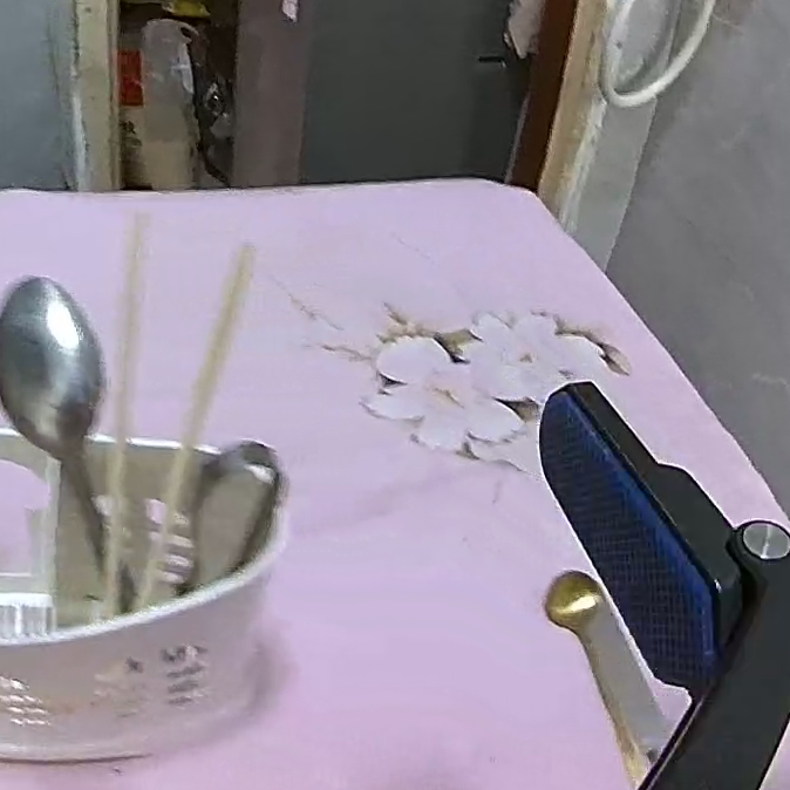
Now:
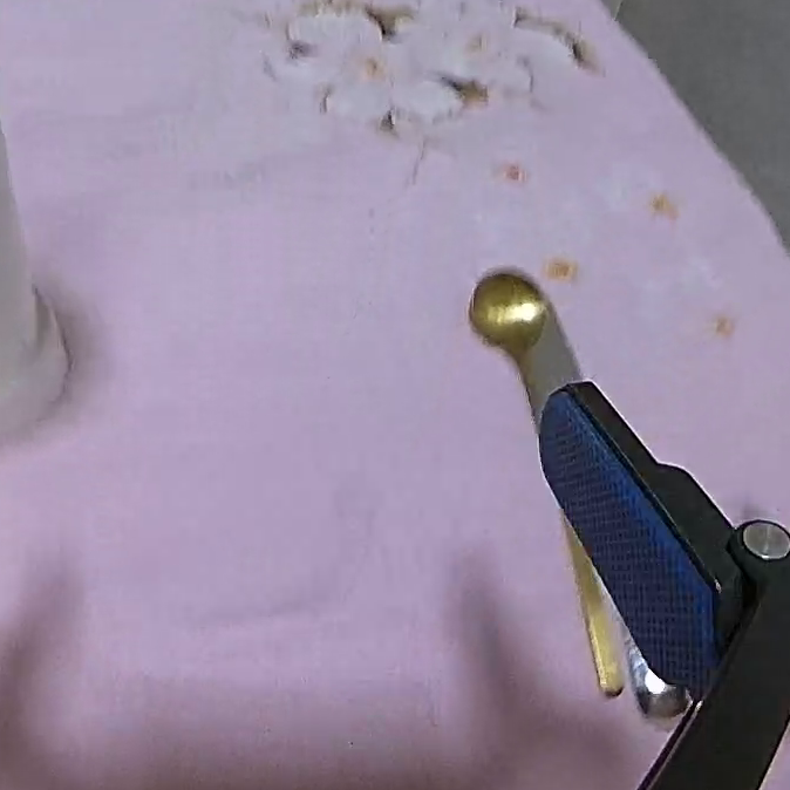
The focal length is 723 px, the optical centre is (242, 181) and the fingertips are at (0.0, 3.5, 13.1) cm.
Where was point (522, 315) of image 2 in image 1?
[584, 605]
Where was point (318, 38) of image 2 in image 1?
[401, 371]
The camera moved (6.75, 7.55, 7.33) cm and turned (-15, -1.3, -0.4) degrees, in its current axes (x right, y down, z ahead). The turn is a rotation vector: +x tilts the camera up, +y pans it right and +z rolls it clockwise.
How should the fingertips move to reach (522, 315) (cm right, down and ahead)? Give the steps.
Same point in image 1: (584, 605)
Lens distortion: too large to triangulate
Depth ~ 22.9 cm
Right of the camera ~ 9.5 cm
Down from the camera ~ 4.5 cm
From the fingertips = (right, down, depth) - fingertips = (9.5, 4.5, 22.9) - (0.0, 3.5, 13.1) = (9.5, 1.0, 9.8) cm
Between the fingers? no
